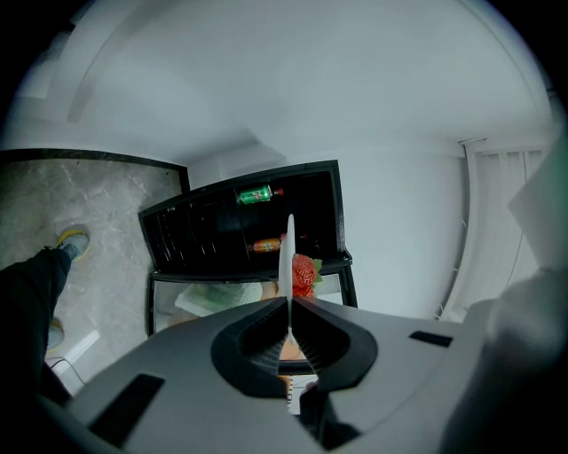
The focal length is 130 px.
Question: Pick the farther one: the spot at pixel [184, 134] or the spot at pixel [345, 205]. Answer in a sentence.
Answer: The spot at pixel [345, 205] sits farther back.

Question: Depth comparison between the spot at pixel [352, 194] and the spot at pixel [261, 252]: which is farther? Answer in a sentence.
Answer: The spot at pixel [352, 194] is more distant.

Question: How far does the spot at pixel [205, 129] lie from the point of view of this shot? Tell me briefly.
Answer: Looks like 21 inches.

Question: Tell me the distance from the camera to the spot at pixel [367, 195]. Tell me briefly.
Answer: 33 inches from the camera.

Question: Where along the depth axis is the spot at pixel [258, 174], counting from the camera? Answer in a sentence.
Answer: I'd estimate 18 inches.

